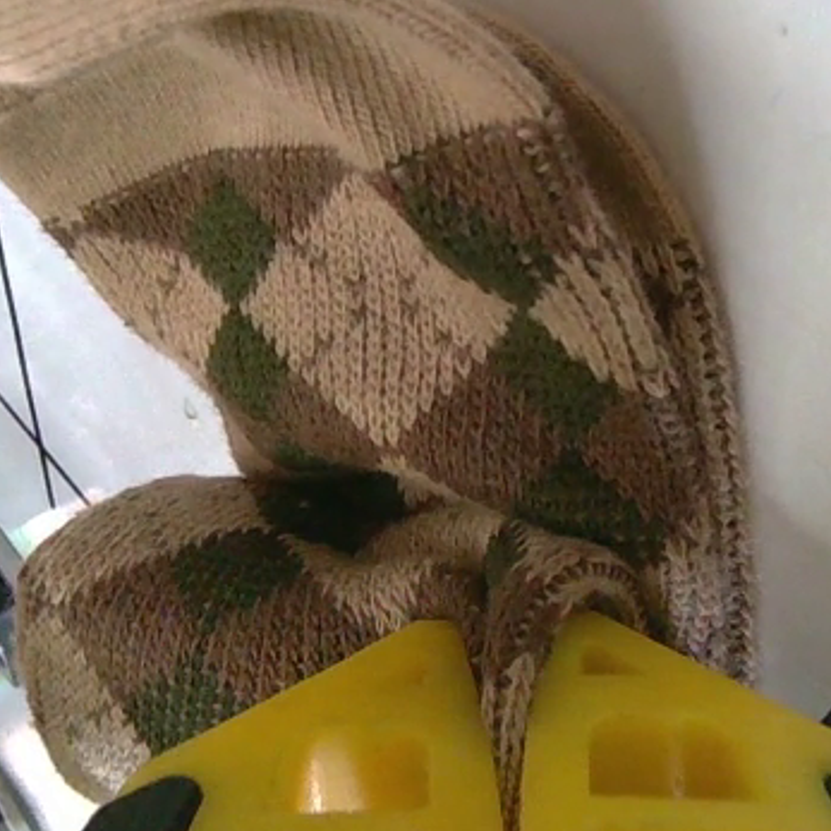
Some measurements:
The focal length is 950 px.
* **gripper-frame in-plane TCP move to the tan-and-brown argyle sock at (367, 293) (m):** left 0.01 and up 0.03
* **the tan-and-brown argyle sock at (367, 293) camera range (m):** 0.10
